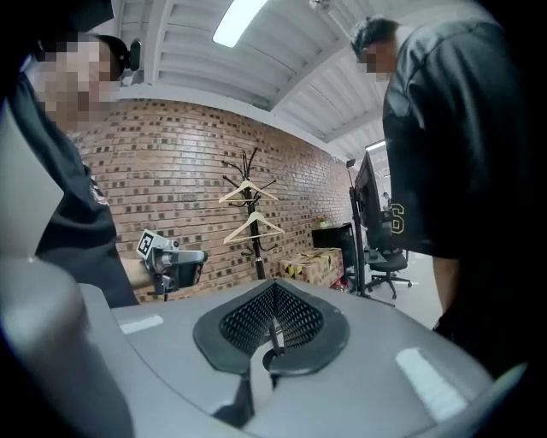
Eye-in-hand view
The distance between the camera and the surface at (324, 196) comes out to 1.94 metres.
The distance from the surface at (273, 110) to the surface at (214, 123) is 0.92 metres.
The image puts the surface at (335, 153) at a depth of 2.55 metres.
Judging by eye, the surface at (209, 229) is 0.91 metres from the camera.
